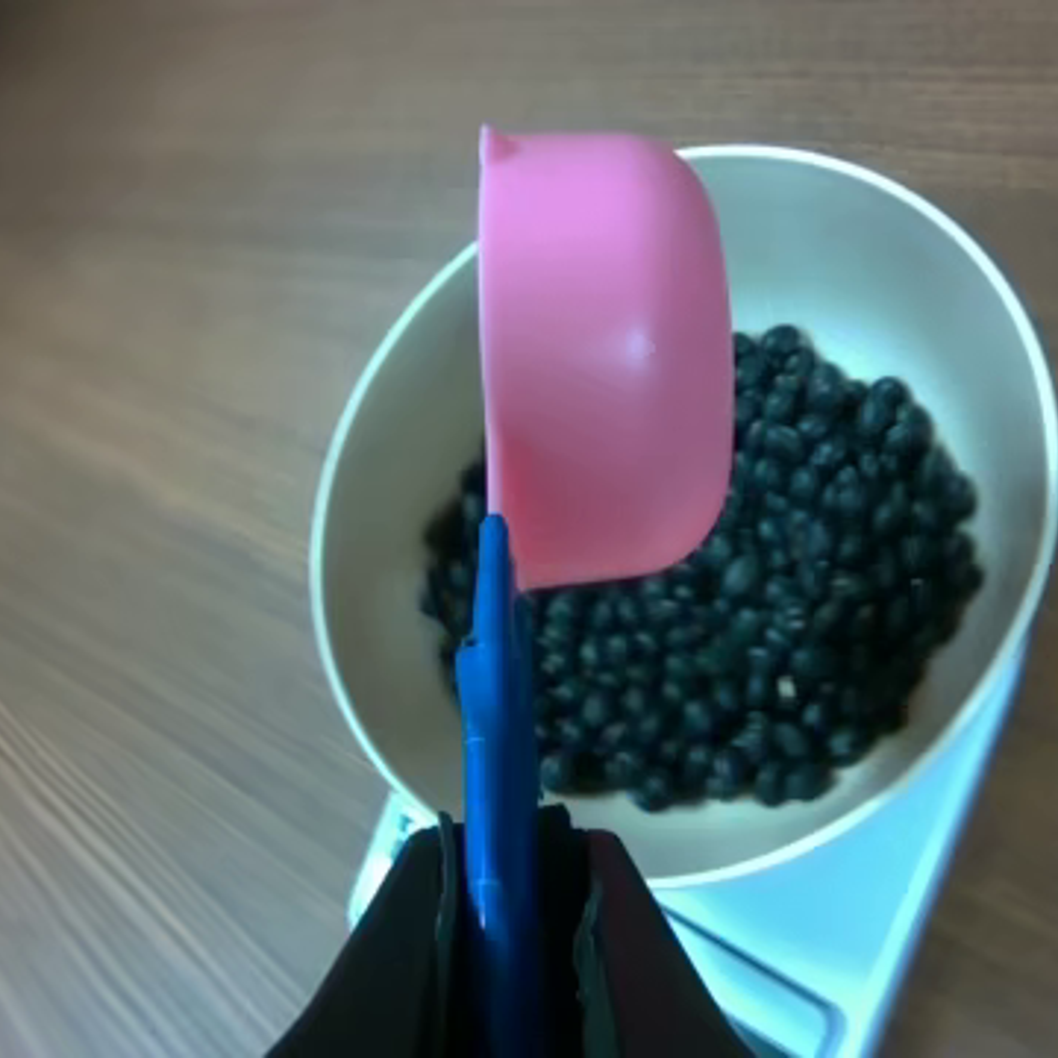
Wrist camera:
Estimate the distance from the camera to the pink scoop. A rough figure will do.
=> 123 millimetres.
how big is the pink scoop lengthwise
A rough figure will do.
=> 61 millimetres.
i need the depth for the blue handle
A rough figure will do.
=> 89 millimetres.
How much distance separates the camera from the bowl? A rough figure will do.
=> 222 millimetres.
